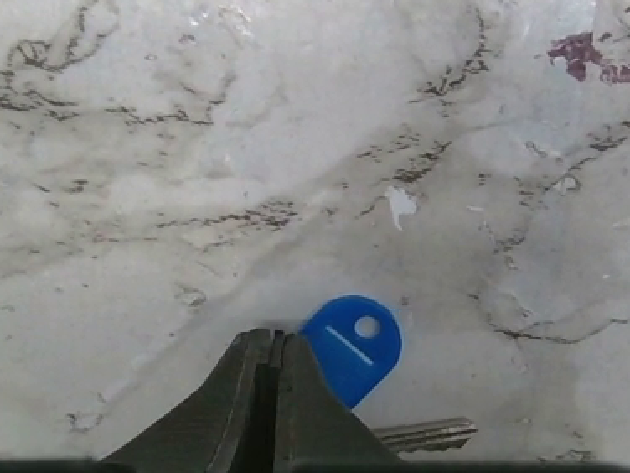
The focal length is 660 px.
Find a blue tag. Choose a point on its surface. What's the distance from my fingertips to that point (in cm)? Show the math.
Where the fingertips would meet: pixel (274, 349), depth: about 14.9 cm
Blue tag: pixel (356, 337), depth: about 15.2 cm
Forward = object depth - fingertip depth = 15.2 - 14.9 = 0.3 cm
Right of the fingertips: about 1.9 cm
Down from the fingertips: about -0.2 cm
Distance = sqrt(forward^2 + right^2 + down^2) = sqrt(0.3^2 + 1.9^2 + (-0.2)^2) = 1.9 cm
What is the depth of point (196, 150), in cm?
14.3
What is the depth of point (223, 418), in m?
0.093
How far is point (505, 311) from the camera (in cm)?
14.9
